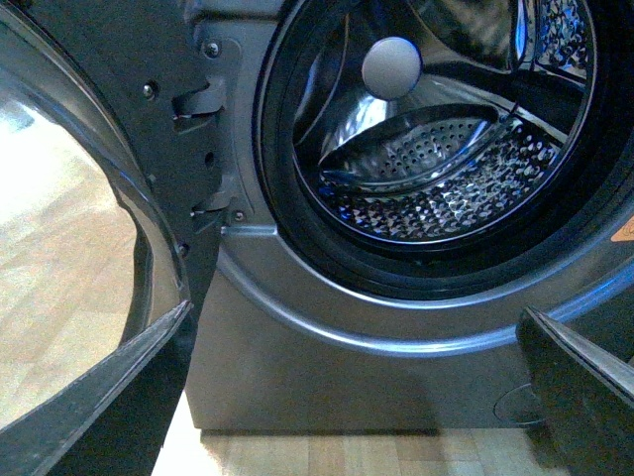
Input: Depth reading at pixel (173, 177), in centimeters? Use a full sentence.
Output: The depth of pixel (173, 177) is 28.1 cm.
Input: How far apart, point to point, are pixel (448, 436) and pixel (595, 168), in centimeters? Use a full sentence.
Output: Measured in 3D, the distance from pixel (448, 436) to pixel (595, 168) is 46.0 cm.
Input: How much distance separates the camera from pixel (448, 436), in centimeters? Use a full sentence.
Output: From the viewpoint of this photo, pixel (448, 436) is 63.8 cm away.
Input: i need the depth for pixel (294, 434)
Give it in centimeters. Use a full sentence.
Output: The z-distance from the camera to pixel (294, 434) is 64.3 cm.
